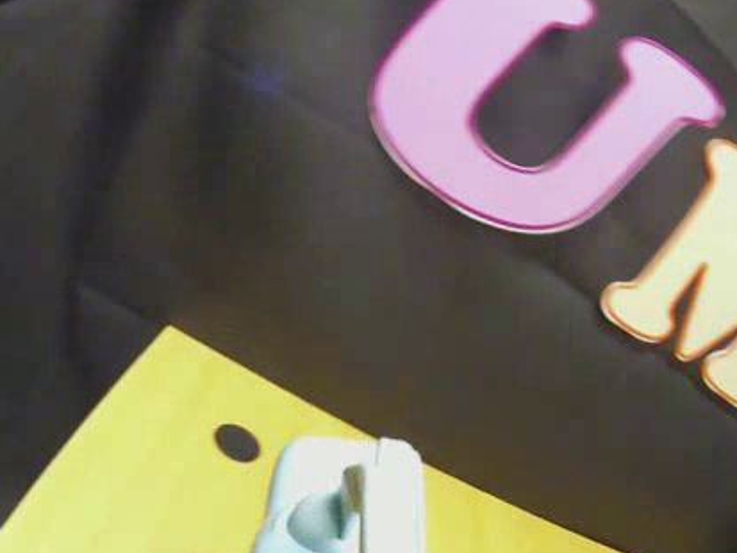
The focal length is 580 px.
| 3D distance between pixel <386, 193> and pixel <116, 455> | 14.4 in |
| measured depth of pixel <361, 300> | 23.1 in |
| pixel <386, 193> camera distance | 21.2 in |
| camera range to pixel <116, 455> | 17.4 in |
